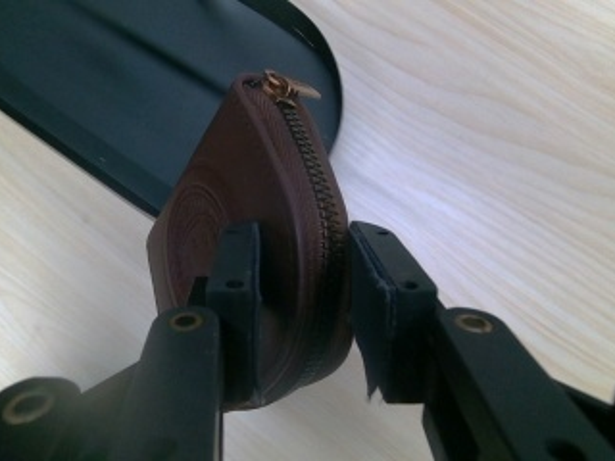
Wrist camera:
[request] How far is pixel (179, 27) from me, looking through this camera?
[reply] approx. 26.9 cm
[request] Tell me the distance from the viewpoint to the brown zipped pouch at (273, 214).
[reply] approx. 10.9 cm
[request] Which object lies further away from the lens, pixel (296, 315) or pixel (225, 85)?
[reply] pixel (225, 85)
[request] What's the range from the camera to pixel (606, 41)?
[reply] approx. 27.0 cm
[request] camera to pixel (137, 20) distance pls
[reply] approx. 26.9 cm
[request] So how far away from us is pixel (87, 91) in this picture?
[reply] approx. 27.0 cm
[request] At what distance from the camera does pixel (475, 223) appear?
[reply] approx. 26.8 cm
